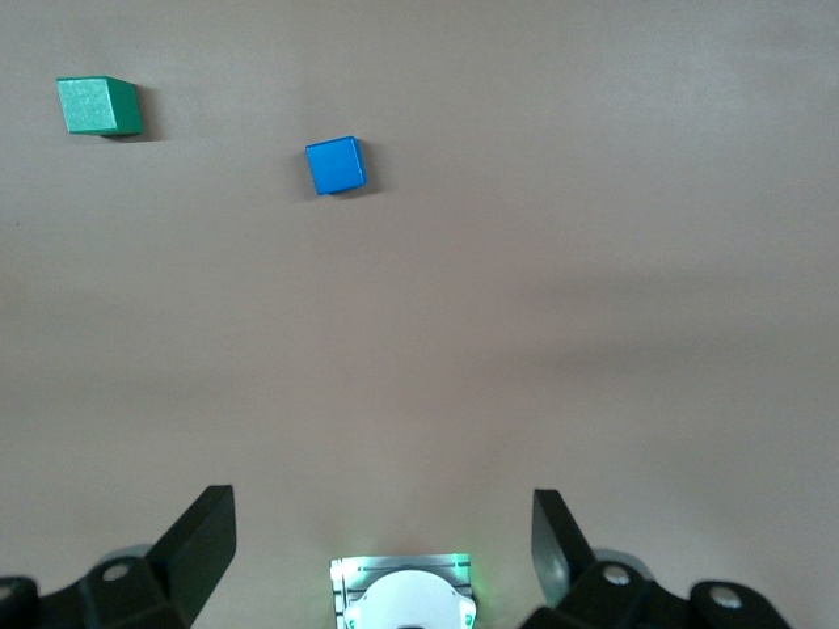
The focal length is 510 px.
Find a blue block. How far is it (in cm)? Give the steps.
Pixel: (336, 167)
Edges: (310, 171), (363, 160)
Apparent size = sqrt((363 - 310)^2 + (171 - 160)^2) = 54 px
True size: about 5.4 cm
Depth = focal length * true size / apparent size = 510 * 5.4 / 54 = 51.0 cm
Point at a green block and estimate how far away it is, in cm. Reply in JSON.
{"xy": [98, 106], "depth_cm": 48.1}
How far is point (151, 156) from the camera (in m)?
0.543
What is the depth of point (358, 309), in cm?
60.0
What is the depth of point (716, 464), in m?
0.679
